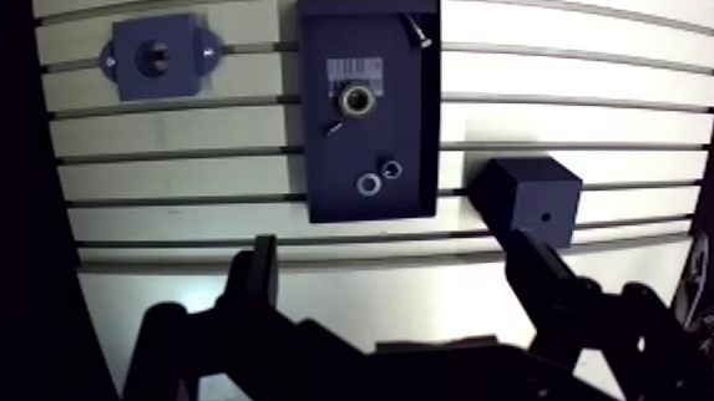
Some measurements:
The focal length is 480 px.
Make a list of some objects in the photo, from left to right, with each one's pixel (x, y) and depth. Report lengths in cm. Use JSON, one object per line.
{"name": "small metal ring", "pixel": [348, 96], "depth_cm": 43.0}
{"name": "small metal ring", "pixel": [369, 184], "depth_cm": 46.9}
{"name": "small metal ring", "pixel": [389, 169], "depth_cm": 46.1}
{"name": "dark blue box", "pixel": [540, 196], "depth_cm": 40.8}

